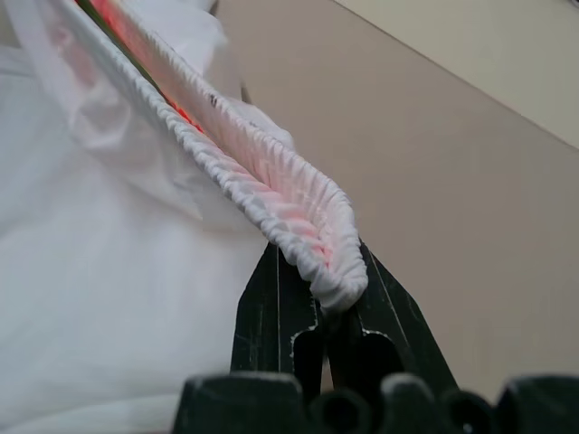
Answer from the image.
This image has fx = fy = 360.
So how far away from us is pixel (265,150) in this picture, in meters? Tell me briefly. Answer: Approximately 0.091 meters.
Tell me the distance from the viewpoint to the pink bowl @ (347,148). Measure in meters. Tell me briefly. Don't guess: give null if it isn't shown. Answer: null
